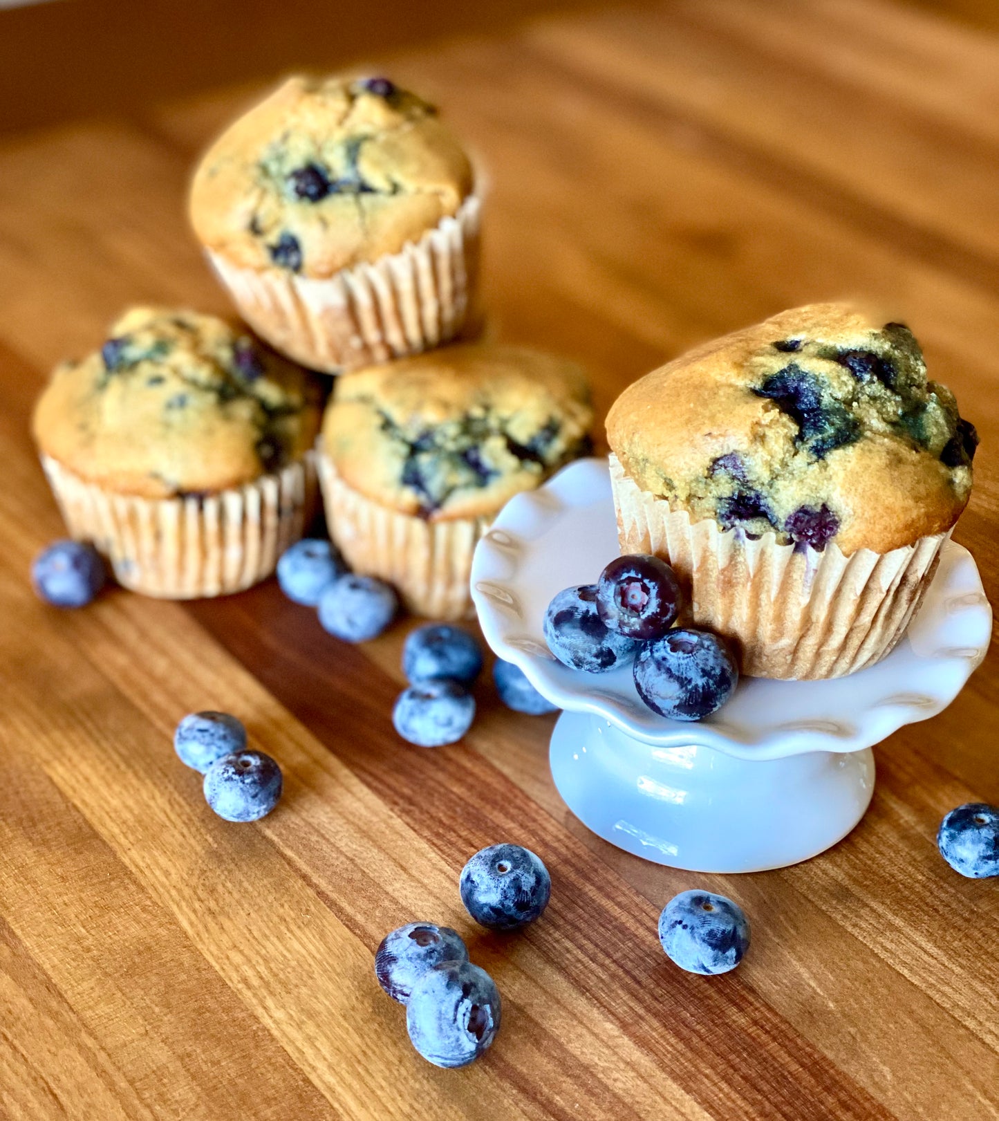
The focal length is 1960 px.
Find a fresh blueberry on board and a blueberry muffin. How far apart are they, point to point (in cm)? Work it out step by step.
Fresh blueberry on board: pixel (453, 1014), depth ≈ 38.0 cm
Blueberry muffin: pixel (795, 482), depth ≈ 38.0 cm
Difference in the image plane ≈ 12.3 cm
Depth difference = 38.0 - 38.0 = 0.0 cm
Total distance = sqrt(difference in the image plane^2 + depth difference^2) = sqrt(12.3^2 + 0.0^2) = 12.3 cm
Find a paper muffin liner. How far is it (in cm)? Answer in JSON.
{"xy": [782, 588], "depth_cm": 38.8}
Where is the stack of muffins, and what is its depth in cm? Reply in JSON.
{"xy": [322, 301], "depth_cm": 47.5}
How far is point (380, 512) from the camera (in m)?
0.48
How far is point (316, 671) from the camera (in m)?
0.49
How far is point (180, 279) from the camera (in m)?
0.65
